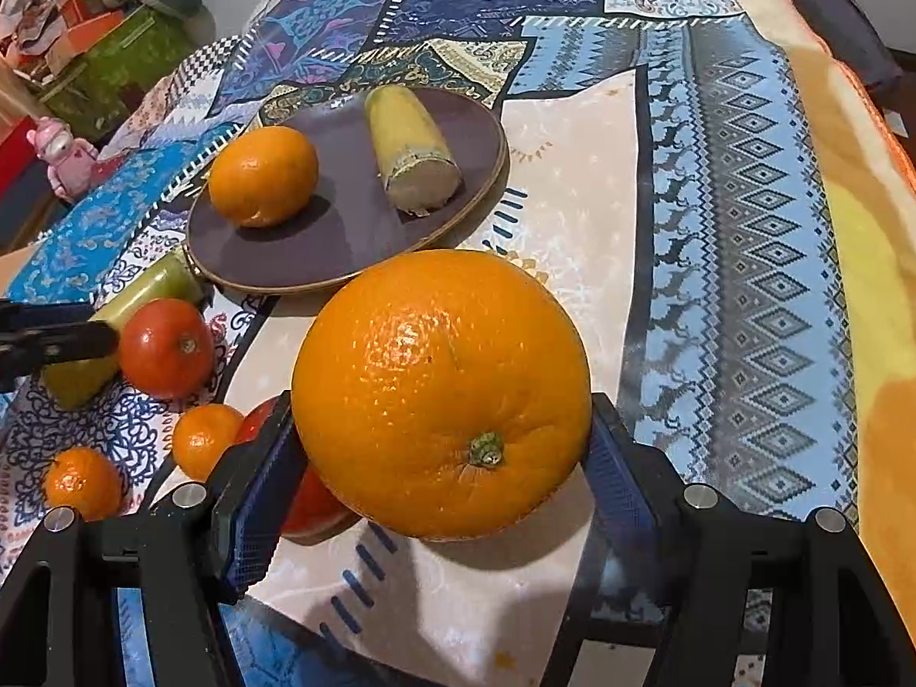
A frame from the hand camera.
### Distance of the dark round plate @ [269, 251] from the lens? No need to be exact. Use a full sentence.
The estimated depth of the dark round plate @ [269, 251] from the camera is 25 centimetres.

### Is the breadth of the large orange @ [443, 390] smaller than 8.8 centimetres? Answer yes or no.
yes

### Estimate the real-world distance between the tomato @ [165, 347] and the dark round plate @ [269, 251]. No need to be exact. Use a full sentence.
In the real scene, the tomato @ [165, 347] and the dark round plate @ [269, 251] are separated by 9 centimetres, point to point.

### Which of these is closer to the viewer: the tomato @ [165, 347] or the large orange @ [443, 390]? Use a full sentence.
When the tomato @ [165, 347] and the large orange @ [443, 390] are compared by distance to the camera, the closer is the large orange.

